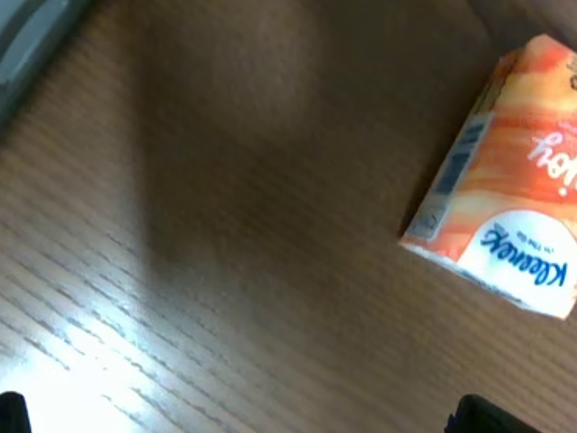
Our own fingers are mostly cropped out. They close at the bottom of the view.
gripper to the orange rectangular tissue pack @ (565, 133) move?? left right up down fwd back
right 10.2 centimetres / up 3.5 centimetres / forward 8.2 centimetres
